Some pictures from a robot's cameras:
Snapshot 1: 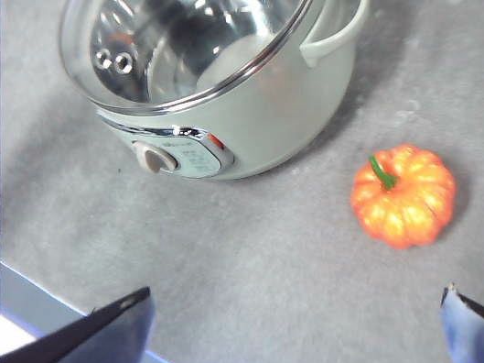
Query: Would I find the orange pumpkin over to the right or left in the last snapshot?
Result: right
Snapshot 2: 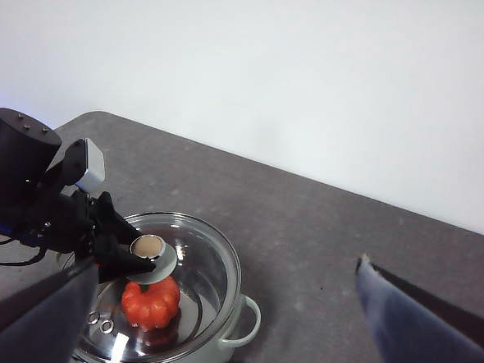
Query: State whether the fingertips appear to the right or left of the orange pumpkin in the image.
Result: right
